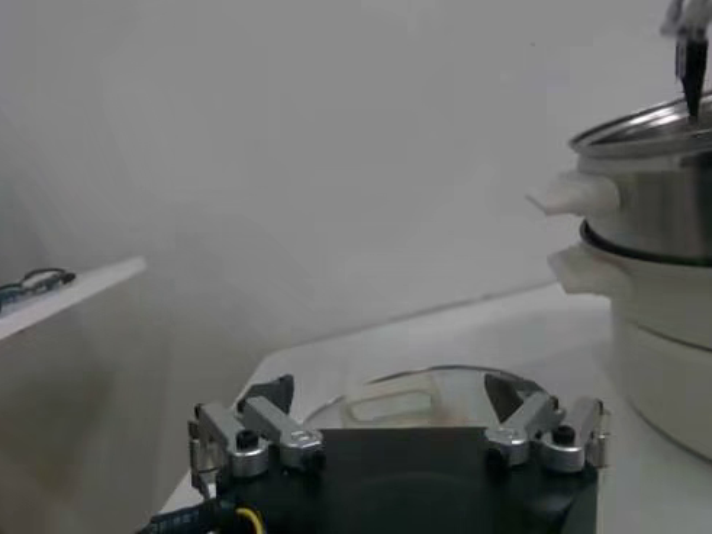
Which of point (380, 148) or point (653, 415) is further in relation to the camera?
point (380, 148)

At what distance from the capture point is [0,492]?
95.7 cm

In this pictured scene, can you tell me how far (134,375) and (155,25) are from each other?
1.841 ft

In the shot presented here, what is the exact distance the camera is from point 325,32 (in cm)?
64.2

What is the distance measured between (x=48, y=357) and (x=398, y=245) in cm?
65.5

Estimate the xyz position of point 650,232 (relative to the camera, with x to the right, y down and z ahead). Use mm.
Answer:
(178, -21, 282)

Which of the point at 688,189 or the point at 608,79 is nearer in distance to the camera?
the point at 688,189

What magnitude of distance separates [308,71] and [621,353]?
0.523m

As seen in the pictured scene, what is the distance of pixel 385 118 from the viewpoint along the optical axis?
0.660 meters

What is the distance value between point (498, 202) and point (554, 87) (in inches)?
6.45

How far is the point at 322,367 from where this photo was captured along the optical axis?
64.4 centimetres

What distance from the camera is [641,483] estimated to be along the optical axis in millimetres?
310

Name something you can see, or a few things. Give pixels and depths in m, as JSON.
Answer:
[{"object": "cover", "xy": [405, 393], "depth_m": 0.396}]

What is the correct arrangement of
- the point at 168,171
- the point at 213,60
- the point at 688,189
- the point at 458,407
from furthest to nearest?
1. the point at 168,171
2. the point at 213,60
3. the point at 458,407
4. the point at 688,189

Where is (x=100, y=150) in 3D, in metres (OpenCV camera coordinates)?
(-0.389, -0.178, 0.731)

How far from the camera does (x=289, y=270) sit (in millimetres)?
739

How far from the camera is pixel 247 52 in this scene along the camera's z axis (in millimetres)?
664

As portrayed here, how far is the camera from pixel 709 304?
26.3cm
